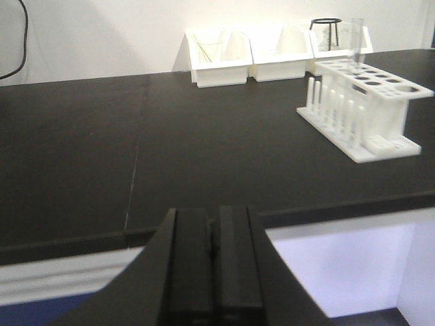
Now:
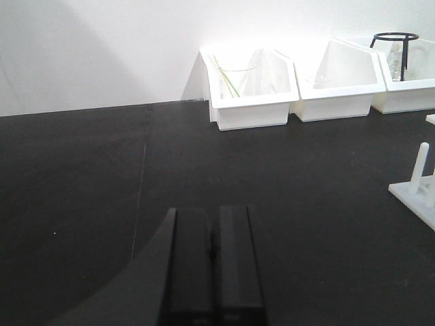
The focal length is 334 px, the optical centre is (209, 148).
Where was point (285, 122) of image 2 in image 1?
[245, 82]
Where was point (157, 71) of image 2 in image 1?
[153, 49]
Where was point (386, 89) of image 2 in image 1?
[313, 56]
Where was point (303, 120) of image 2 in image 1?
[258, 80]
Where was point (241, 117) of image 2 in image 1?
[213, 77]
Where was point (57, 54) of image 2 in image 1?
[79, 35]
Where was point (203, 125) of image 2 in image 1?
[187, 85]
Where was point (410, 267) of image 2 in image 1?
[293, 139]
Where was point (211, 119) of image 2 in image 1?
[193, 81]
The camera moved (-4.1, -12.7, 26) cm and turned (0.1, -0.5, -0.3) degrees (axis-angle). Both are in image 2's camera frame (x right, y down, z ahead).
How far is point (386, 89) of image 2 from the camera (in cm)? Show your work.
In image 1: (313, 56)
Lens distortion: small
With the camera's turn undone = (313, 56) rotated by (-0.1, 0.5, 0.3) degrees = (317, 57)
Shift in x = 317 − 386 = -69 px
Pixels from centre = 317 − 209 = 108 px
Depth = (focal length × move right − pixels from centre × move ahead) ÷ shift = (334 × (-4.1) − 108 × 26) ÷ (-69) = (-1369.4 − 2808) ÷ (-69) = -4177.4 ÷ (-69) = 60.5 cm
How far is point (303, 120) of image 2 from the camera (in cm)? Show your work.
In image 1: (258, 80)
Lens distortion: small
With the camera's turn undone = (258, 80) rotated by (-0.1, 0.5, 0.3) degrees = (261, 81)
Shift in x = 261 − 303 = -42 px
Pixels from centre = 261 − 209 = 52 px
Depth = (focal length × move right − pixels from centre × move ahead) ÷ shift = (334 × (-4.1) − 52 × 26) ÷ (-42) = (-1369.4 − 1352) ÷ (-42) = -2721.4 ÷ (-42) = 64.8 cm
